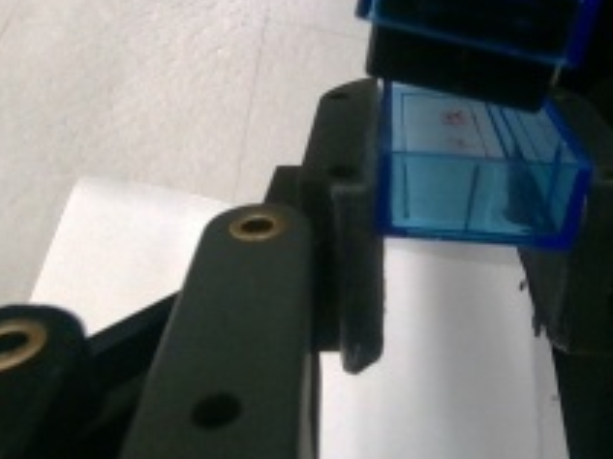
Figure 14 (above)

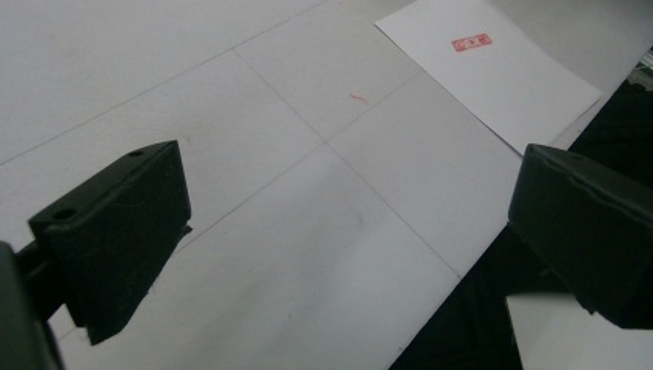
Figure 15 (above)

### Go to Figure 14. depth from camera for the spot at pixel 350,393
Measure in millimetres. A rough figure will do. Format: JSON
{"answer_mm": 186}

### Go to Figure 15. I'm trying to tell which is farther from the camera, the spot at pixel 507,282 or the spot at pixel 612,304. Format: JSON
{"answer": "spot at pixel 507,282"}

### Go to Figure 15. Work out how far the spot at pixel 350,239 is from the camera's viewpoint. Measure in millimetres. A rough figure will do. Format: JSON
{"answer_mm": 178}

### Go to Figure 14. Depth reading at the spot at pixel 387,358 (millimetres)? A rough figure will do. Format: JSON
{"answer_mm": 193}

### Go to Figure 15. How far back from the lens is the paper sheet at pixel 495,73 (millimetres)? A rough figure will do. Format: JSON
{"answer_mm": 249}

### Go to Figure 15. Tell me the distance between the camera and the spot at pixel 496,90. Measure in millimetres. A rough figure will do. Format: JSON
{"answer_mm": 241}

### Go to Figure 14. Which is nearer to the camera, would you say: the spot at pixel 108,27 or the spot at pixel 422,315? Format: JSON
{"answer": "spot at pixel 422,315"}

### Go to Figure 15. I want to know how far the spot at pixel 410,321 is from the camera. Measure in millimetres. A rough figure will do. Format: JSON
{"answer_mm": 165}

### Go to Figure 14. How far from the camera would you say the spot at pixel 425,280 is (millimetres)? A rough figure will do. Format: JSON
{"answer_mm": 209}

